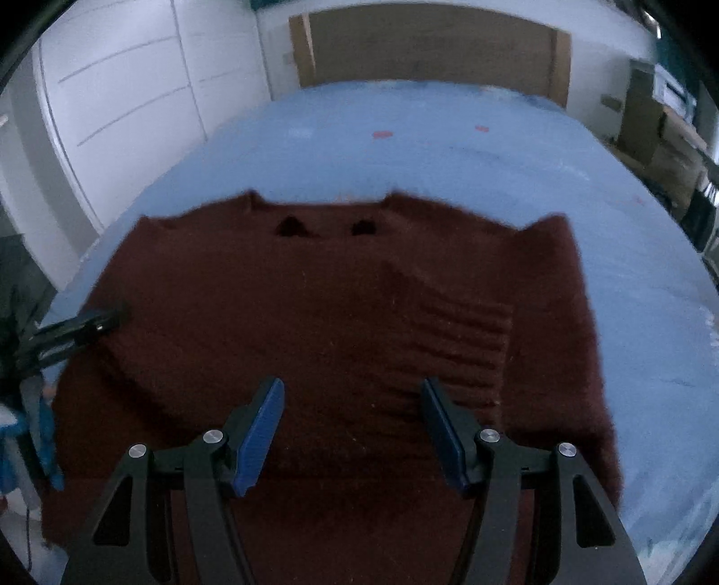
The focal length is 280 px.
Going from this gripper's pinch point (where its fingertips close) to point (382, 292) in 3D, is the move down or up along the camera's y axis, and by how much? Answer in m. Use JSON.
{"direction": "up", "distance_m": 0.045}

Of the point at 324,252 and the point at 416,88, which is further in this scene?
the point at 416,88

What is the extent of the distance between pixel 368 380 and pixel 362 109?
2.364ft

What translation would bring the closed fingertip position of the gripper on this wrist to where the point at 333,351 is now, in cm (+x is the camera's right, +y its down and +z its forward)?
(-1.2, -1.3, 1.4)

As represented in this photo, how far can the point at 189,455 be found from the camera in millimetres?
61

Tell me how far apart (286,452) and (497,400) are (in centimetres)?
10.3

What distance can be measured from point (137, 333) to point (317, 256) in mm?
152

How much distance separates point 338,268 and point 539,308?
0.13 meters

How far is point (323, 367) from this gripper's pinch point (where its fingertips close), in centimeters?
2.0

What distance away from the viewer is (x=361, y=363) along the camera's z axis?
5.36 inches

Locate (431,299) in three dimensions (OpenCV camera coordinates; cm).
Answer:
(4.3, -0.4, 15.2)

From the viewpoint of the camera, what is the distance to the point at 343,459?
0.11 meters

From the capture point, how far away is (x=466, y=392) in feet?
0.39

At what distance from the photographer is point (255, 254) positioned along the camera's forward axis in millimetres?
199

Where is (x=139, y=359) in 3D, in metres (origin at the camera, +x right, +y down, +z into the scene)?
(-0.150, 0.037, 0.149)

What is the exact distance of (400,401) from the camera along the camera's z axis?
121 millimetres

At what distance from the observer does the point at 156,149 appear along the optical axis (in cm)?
76.0

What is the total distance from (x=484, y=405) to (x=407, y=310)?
0.07m

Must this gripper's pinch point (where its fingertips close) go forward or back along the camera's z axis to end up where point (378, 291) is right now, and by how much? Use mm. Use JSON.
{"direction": "forward", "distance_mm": 32}

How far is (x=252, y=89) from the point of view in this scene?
45.67 inches

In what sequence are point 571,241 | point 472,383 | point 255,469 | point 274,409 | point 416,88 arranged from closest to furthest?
point 255,469
point 274,409
point 472,383
point 571,241
point 416,88

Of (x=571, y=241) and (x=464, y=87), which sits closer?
(x=571, y=241)

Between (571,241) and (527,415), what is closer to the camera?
(527,415)

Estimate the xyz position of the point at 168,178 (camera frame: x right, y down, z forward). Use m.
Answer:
(-0.402, -0.278, 0.455)

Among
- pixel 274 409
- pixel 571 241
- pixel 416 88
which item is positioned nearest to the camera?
pixel 274 409

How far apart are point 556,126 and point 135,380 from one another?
43.06 inches

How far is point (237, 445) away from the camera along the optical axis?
0.227 feet
